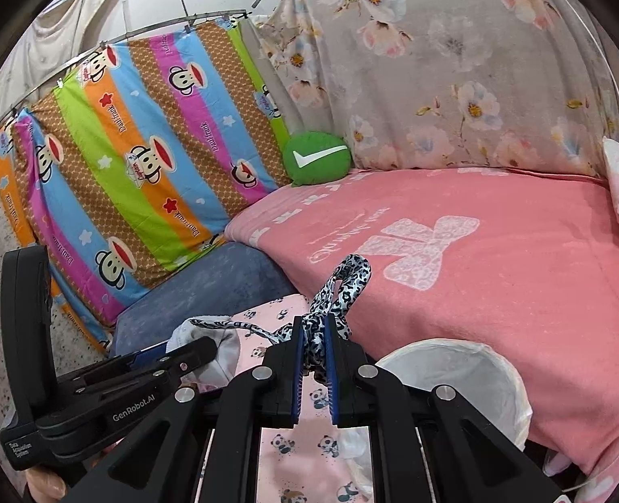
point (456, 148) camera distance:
758 mm
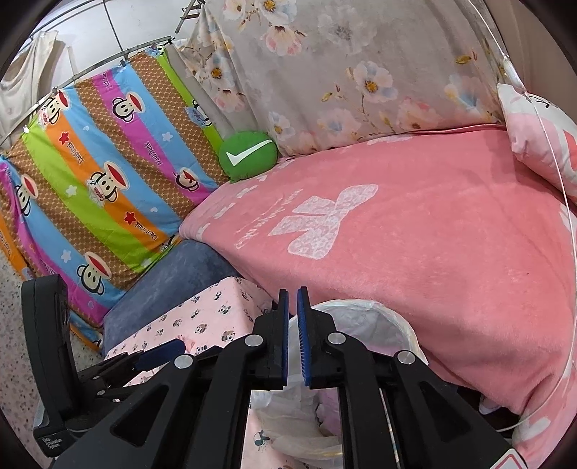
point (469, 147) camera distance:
435 mm
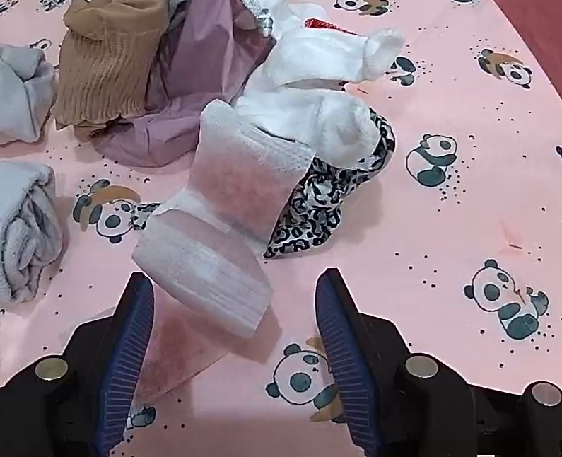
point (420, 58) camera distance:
227 mm
